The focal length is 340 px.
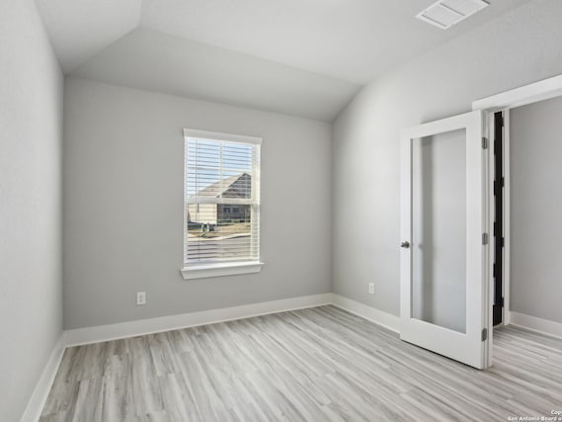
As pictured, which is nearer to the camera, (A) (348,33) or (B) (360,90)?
(A) (348,33)

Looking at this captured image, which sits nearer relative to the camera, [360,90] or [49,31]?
[49,31]

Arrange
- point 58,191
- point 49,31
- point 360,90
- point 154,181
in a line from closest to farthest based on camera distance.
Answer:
point 49,31 → point 58,191 → point 154,181 → point 360,90

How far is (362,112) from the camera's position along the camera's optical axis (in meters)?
4.05

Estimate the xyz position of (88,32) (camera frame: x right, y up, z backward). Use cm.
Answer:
(-146, 135, -253)

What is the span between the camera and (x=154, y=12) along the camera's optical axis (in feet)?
8.63

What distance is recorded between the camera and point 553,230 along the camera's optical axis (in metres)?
3.53

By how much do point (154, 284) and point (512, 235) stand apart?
156 inches

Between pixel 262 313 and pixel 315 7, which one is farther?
pixel 262 313

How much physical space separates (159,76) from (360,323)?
333 cm

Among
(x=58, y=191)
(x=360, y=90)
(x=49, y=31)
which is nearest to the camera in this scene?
(x=49, y=31)

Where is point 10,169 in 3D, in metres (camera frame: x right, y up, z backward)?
(-1.27, 0.19, -1.56)

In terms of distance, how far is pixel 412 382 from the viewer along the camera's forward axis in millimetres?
2450

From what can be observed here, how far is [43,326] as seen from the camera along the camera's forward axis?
2.26 m

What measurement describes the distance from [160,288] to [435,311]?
267 cm

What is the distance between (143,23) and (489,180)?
309 centimetres

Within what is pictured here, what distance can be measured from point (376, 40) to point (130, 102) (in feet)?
7.98

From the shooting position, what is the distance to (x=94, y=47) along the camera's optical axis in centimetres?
278

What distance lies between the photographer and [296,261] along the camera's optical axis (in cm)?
432

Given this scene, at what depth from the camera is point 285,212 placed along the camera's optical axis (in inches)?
167

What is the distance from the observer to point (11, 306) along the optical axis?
1.56 metres

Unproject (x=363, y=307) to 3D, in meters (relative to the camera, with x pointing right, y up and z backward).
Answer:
(0.98, -1.14, -3.98)

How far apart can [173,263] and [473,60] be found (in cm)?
337
